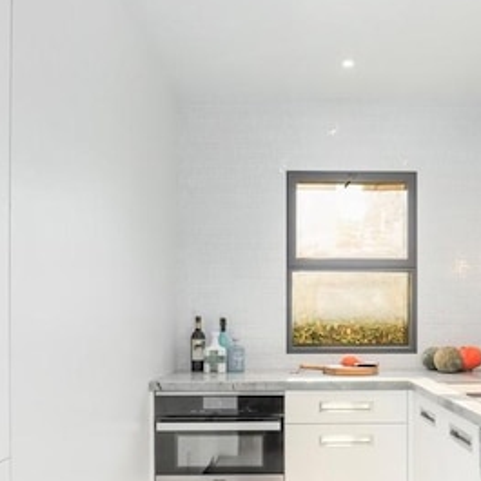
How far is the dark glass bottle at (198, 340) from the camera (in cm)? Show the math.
Edges: (198, 315), (198, 373)
Actual span: about 34.3 cm
Apparent span = 373 - 315 = 58 px
Focal length: about 590 px
Depth = focal length * actual span / apparent span = 590 * 34.3 / 58 = 348.9 cm
